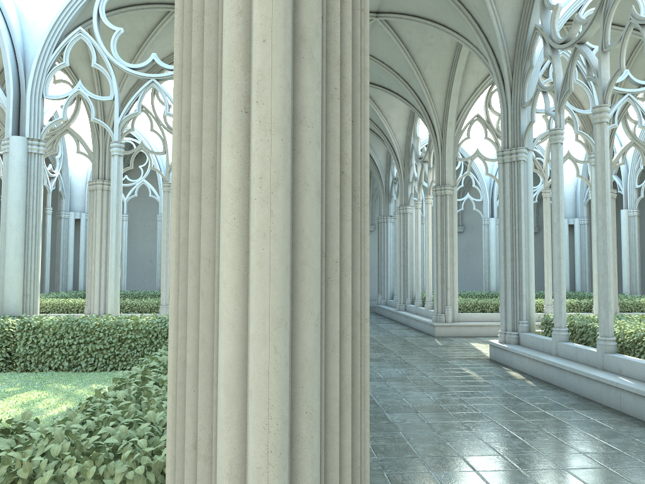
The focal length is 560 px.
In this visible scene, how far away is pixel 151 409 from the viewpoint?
2.97m

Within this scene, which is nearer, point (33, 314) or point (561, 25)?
point (33, 314)

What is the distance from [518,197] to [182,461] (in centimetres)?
979

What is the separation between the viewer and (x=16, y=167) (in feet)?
32.2

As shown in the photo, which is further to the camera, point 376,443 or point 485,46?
point 485,46

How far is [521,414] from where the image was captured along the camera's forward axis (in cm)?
664

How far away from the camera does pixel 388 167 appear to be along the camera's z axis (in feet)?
75.8

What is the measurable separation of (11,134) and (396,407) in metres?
8.16

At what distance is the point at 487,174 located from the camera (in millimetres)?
15663

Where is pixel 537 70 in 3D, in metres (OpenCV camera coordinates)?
(4.19, -3.33, 10.89)

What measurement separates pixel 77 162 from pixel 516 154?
62.6ft

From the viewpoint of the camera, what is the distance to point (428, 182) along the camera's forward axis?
1716cm

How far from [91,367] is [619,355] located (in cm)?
786

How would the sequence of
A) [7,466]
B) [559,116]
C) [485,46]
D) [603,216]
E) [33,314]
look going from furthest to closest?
[485,46]
[33,314]
[559,116]
[603,216]
[7,466]

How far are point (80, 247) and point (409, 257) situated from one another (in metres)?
13.1

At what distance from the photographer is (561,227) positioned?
908 centimetres

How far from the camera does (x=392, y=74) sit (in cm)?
1554

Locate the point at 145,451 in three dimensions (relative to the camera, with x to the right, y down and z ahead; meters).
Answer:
(-0.77, 0.90, 2.41)

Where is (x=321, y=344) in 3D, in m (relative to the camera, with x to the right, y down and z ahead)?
(0.00, 0.34, 1.84)

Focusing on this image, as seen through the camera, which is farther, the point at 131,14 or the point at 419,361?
the point at 131,14

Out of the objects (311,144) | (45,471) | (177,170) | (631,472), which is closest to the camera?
(311,144)

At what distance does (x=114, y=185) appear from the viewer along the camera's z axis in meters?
10.2

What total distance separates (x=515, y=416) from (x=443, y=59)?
10.4 metres
